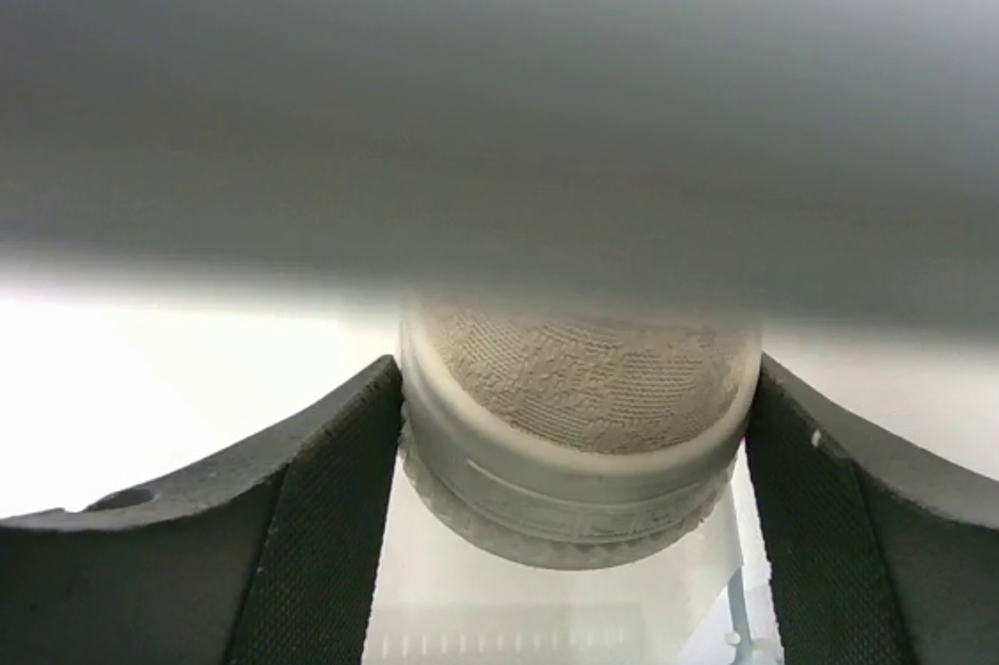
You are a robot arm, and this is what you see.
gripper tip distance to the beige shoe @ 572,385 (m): 0.05
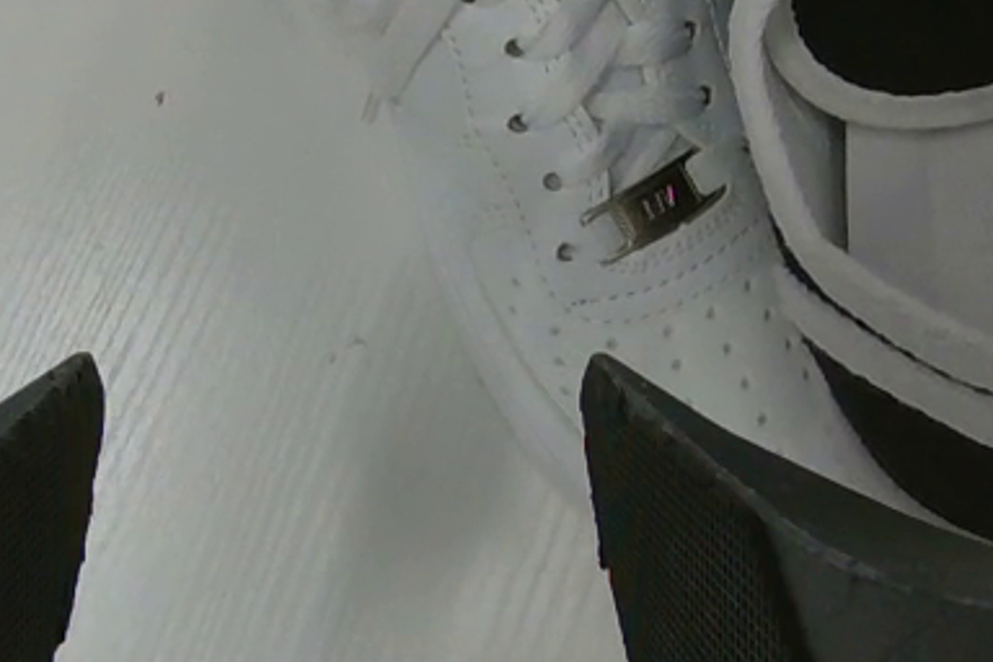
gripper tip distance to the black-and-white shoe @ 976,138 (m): 0.12
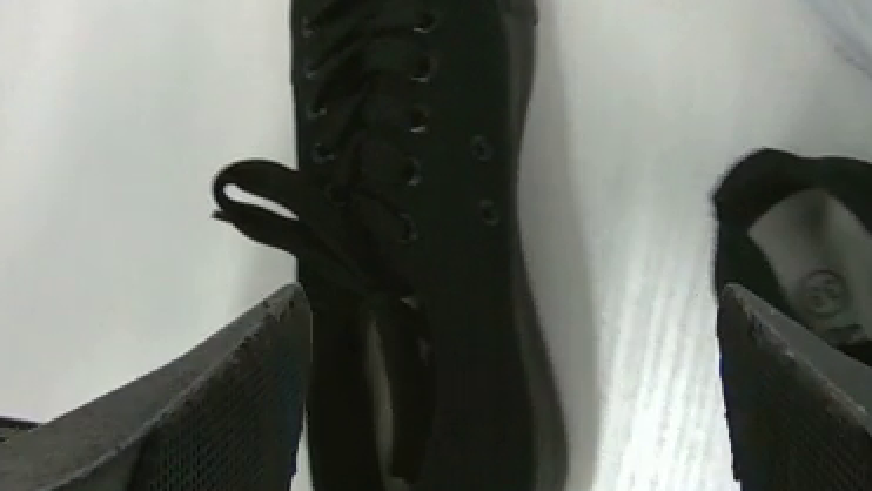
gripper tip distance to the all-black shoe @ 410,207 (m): 0.13
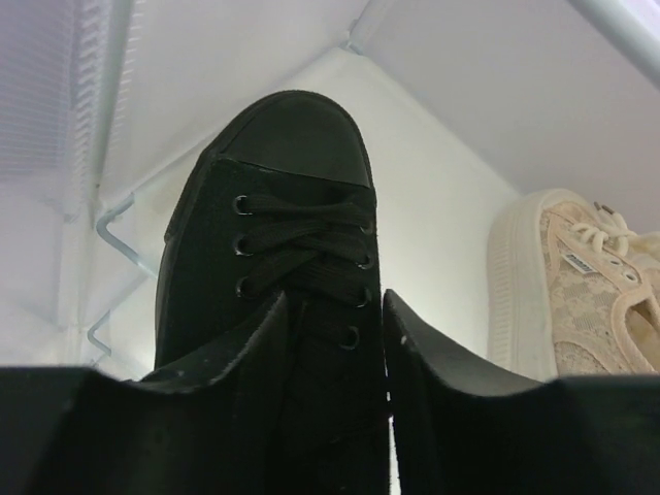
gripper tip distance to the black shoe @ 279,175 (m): 0.05
